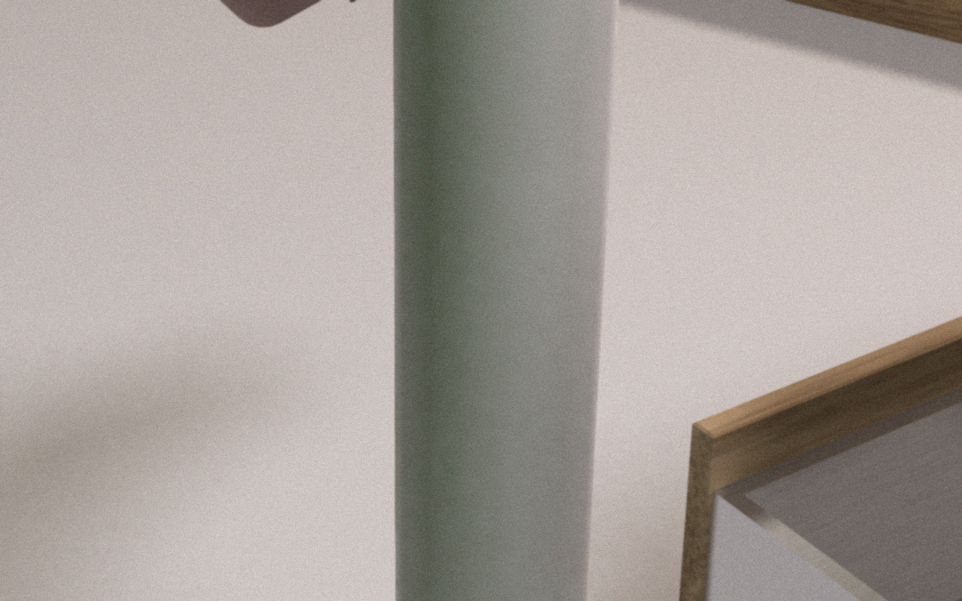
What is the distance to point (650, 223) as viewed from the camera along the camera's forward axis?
4.242ft

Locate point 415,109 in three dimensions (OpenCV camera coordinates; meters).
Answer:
(-0.015, -0.045, 0.543)

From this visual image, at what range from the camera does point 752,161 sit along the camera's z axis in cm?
136.2

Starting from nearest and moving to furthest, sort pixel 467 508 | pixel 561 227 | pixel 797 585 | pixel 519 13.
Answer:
1. pixel 519 13
2. pixel 561 227
3. pixel 467 508
4. pixel 797 585

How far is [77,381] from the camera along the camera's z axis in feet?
3.744

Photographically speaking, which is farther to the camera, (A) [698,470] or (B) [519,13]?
(A) [698,470]

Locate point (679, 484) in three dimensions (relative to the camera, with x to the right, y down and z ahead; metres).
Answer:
(0.093, 0.086, 1.072)

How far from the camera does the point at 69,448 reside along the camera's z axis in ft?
3.575

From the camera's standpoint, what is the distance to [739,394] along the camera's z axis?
44.90 inches

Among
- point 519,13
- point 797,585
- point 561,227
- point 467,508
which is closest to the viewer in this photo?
point 519,13

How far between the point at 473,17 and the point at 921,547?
0.480 m

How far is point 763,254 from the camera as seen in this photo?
1.264 metres

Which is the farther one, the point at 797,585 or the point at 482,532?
the point at 797,585

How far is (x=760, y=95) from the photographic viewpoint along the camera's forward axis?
1441 mm

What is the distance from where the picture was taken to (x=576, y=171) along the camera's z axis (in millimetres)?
547

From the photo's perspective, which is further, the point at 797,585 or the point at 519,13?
the point at 797,585

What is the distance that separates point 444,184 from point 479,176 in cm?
1.0

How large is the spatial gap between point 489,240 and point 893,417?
38.4 centimetres

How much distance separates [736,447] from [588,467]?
24.8 centimetres

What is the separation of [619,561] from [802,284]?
0.274 metres

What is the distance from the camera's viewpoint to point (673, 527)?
1.042 metres

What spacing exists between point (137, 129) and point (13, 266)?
0.175m

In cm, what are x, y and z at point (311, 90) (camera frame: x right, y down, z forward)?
(-10.7, -13.2, 143.7)
